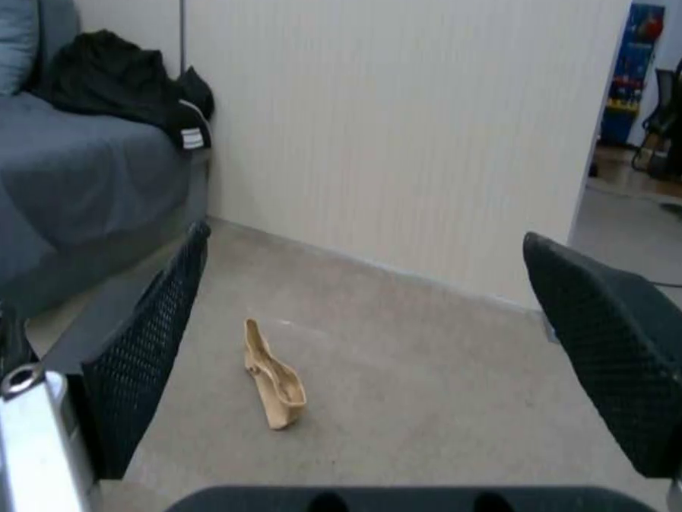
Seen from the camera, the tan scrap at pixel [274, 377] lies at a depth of 28.5 inches.
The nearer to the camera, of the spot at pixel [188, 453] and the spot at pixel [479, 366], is the spot at pixel [188, 453].
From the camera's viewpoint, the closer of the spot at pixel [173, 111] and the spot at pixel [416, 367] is the spot at pixel [416, 367].
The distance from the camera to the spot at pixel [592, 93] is 39.8 inches.
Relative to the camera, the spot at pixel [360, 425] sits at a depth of 27.9 inches.
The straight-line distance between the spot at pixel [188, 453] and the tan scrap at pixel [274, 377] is 7.0 inches.
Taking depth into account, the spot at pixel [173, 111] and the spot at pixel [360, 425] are 36.1 inches apart.
